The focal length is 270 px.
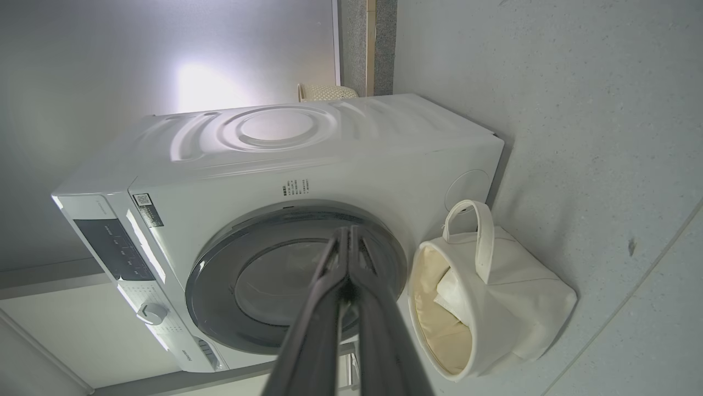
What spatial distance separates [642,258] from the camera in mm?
359

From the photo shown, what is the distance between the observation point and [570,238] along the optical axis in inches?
18.45

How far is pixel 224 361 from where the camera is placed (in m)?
0.724

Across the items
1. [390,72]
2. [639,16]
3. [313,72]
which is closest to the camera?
[639,16]

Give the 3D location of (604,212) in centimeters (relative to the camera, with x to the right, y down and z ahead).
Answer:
(39.9, 2.2, 40.8)

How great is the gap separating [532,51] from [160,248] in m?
0.796

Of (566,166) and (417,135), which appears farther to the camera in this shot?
(417,135)

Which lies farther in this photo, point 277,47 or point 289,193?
point 277,47

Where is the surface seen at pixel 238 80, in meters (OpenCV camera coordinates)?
(-0.519, -0.547, 1.246)

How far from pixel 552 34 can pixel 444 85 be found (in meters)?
0.363

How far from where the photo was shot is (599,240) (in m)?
0.420

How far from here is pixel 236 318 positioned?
0.630 meters

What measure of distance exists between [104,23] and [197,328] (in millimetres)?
1223

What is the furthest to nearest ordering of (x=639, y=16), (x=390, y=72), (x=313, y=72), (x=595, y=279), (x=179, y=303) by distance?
(x=313, y=72) → (x=390, y=72) → (x=179, y=303) → (x=595, y=279) → (x=639, y=16)

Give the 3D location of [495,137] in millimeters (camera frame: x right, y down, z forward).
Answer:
(309, -127, 566)

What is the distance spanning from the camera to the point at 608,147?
393mm

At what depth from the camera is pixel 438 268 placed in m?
0.673

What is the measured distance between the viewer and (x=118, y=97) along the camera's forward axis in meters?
1.142

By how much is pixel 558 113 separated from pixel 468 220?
0.258m

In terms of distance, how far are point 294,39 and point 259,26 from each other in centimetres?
15.5

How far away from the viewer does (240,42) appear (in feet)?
3.865

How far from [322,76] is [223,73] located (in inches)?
17.98

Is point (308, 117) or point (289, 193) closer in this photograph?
point (289, 193)
